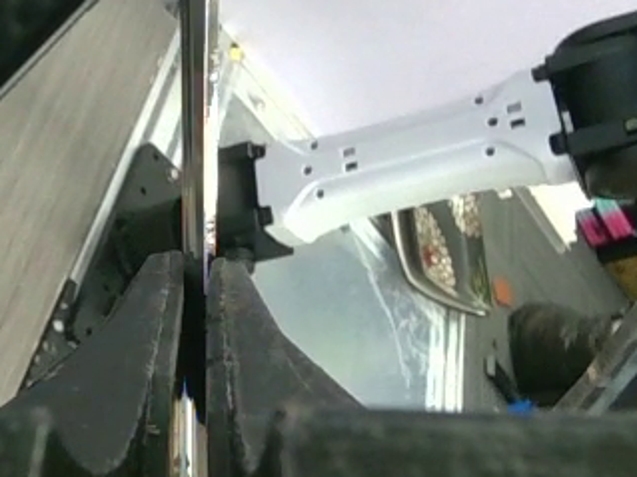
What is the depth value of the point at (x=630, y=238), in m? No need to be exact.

4.25

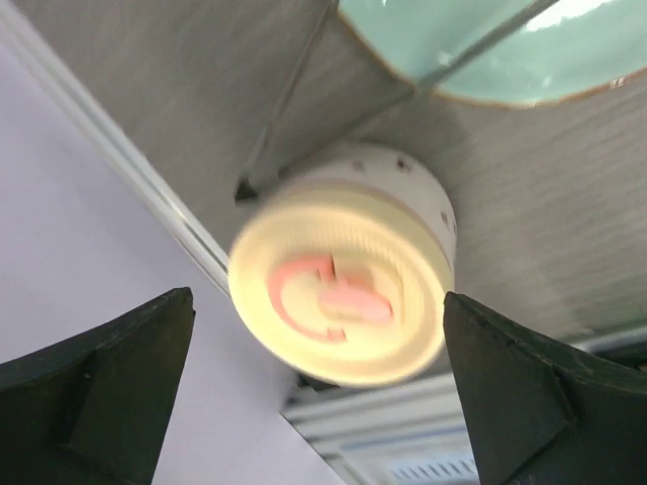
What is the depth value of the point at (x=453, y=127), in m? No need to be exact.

0.24

